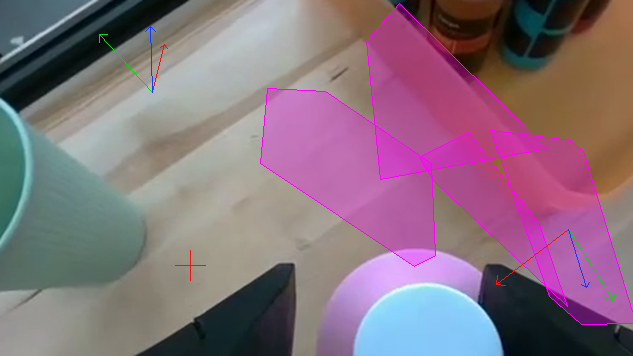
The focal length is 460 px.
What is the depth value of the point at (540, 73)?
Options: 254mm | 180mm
254mm
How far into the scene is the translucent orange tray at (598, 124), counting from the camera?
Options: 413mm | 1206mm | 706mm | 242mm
242mm
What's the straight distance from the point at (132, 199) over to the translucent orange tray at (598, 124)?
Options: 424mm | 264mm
264mm
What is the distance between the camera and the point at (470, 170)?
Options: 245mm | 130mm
245mm
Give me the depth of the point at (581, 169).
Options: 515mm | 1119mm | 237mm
237mm
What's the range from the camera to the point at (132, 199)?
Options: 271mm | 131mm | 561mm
271mm
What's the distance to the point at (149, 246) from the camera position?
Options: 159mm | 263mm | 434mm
263mm
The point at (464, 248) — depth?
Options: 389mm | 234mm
234mm
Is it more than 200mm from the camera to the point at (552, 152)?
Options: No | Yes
Yes
